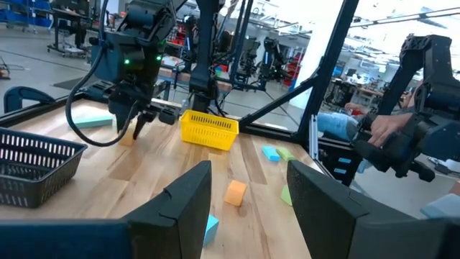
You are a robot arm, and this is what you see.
| the light green block at (283,196) lateral offset from jaws | Right 4 inches. |
| lateral and vertical end effector move to the orange block at (237,187) | Left 0 inches, then down 7 inches. |
| the light green block at (283,196) forward distance from tips along the gripper's pointing direction | 12 inches. |
| fingers-to-light green block at (283,196) vertical offset, gripper frame | Down 9 inches. |
